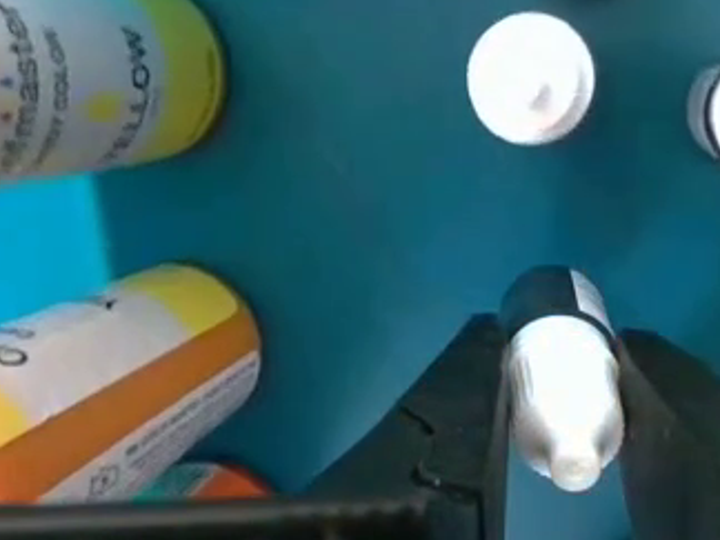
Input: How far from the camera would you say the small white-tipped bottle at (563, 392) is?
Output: 3 inches
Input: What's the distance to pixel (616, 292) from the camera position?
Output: 5 inches
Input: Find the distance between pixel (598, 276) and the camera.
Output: 5 inches
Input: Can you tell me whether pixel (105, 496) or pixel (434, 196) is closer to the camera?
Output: pixel (105, 496)
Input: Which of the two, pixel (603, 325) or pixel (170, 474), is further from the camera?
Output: pixel (170, 474)
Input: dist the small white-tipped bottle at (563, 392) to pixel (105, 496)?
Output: 3 inches
